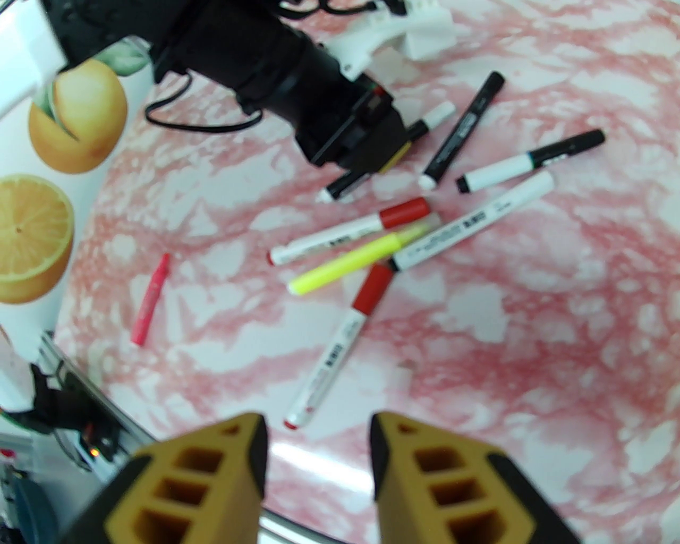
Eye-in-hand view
Question: The black pen at (452, 146) would vanish from the frame earliest under a pan in which direction, left or right?
Answer: left

Question: In the camera view, which side of the black pen at (452, 146), left or right, faces toward the gripper?
Answer: left

Question: In an image editor, if I drag the neon yellow pen at (381, 248) horizontally until it overlaps the gripper, which direction, left or right, do I drag?
Answer: left

Question: To help someone find the neon yellow pen at (381, 248), should I tell them to look left of the white pen at (539, 184) in the image?
Answer: yes

Question: Taking image rows numbered from the top, is the row of the neon yellow pen at (381, 248) minus the row of the black pen at (452, 146) negative or positive?
Answer: positive

